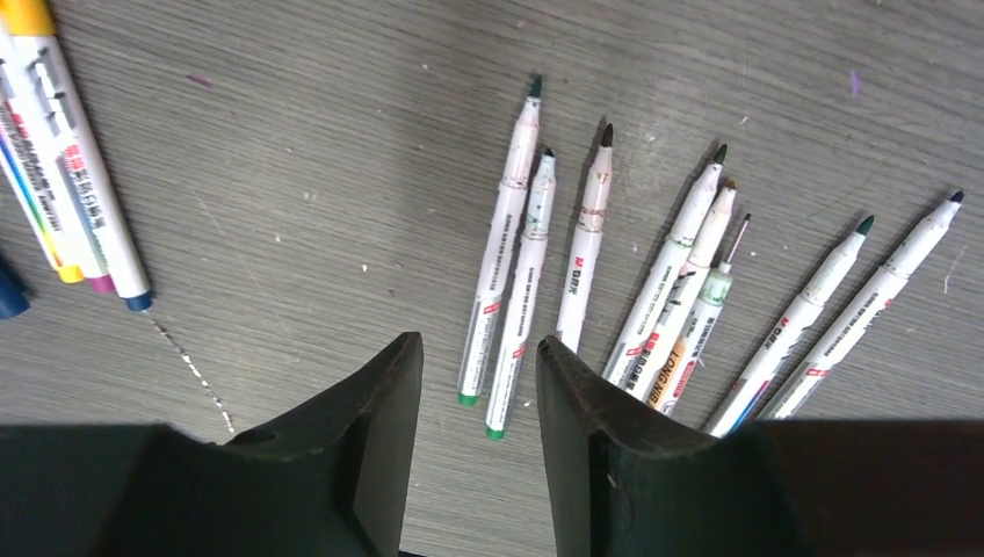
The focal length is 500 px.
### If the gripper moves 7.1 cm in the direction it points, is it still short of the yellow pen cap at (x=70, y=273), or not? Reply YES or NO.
NO

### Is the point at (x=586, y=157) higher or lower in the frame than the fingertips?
In the frame, the point at (x=586, y=157) appears higher than the fingertips.

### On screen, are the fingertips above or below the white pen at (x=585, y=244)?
In the photo, the fingertips are below the white pen at (x=585, y=244).

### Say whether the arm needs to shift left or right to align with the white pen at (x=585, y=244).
Confirmed: right.

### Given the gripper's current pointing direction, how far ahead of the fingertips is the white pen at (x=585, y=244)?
Around 4.4 cm to go.

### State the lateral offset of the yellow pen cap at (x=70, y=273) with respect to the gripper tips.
Roughly 15.8 cm left.

